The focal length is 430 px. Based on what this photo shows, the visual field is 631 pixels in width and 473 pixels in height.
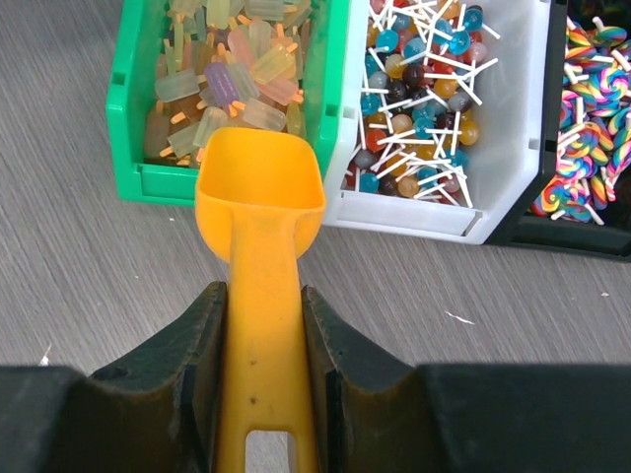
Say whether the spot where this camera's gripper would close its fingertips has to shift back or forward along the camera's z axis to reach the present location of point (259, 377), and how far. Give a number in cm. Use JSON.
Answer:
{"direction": "back", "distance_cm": 4.4}

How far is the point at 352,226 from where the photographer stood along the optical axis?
278 millimetres

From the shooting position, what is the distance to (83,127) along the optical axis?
27.5 centimetres

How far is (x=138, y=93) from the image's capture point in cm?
22.7

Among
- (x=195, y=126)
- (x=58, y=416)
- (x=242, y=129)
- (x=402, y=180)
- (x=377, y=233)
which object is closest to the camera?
(x=58, y=416)

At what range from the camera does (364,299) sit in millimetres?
310

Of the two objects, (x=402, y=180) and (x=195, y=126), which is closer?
(x=195, y=126)

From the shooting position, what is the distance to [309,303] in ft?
0.39

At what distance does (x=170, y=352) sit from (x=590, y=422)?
0.230 feet

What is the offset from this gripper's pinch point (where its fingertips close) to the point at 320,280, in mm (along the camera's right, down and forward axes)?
(21, 11, 156)

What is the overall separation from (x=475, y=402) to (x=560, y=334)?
1.184 feet

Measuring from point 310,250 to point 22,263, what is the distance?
7.62 inches

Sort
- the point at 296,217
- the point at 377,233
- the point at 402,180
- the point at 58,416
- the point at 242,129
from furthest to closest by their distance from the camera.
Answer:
the point at 377,233
the point at 402,180
the point at 242,129
the point at 296,217
the point at 58,416

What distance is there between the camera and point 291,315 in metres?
0.12

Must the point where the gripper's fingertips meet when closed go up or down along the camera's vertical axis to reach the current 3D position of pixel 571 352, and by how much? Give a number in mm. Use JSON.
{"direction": "down", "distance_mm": 69}

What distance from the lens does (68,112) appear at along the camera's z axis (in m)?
0.27

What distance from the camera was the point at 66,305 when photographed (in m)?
0.27

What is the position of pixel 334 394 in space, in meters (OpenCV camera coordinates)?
(0.003, 0.025, 0.068)

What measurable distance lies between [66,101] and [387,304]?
0.26 meters

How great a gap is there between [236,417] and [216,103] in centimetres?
21.0

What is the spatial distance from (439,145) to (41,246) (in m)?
0.27

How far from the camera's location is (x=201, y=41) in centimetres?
26.6

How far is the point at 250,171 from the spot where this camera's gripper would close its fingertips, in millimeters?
68

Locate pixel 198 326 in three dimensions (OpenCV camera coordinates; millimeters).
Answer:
(-28, 21, 98)

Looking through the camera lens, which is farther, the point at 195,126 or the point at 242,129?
the point at 195,126

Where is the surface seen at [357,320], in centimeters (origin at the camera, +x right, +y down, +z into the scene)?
(2.9, 6.0, 30.8)

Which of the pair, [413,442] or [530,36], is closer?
[413,442]
